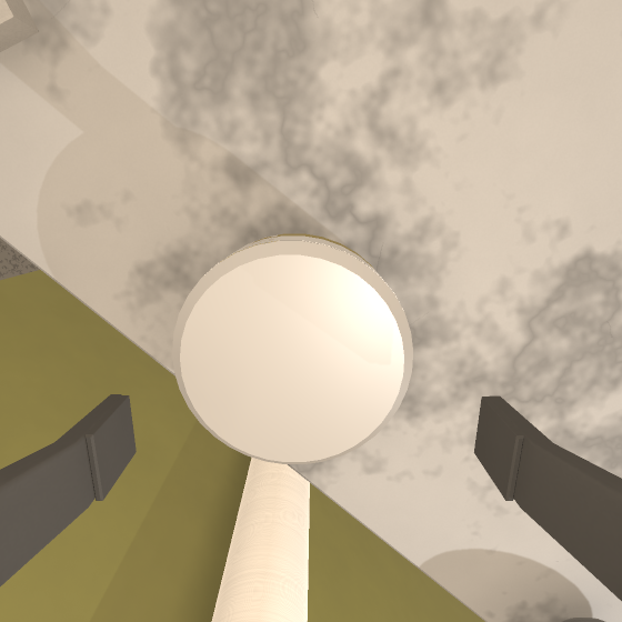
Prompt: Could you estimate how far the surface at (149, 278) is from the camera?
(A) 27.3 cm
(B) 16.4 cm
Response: B

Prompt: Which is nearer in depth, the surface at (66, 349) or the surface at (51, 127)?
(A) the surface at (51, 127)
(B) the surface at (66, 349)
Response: A

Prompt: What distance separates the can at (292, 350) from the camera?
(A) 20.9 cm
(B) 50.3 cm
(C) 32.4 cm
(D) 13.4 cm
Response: D

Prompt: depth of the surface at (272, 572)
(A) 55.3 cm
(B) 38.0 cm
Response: B

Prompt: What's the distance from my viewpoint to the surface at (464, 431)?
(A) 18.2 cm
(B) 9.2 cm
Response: A

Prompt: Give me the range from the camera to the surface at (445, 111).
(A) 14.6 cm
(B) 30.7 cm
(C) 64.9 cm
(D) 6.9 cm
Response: A

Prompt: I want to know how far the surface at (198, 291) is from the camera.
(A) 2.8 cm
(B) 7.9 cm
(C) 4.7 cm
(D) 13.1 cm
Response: D

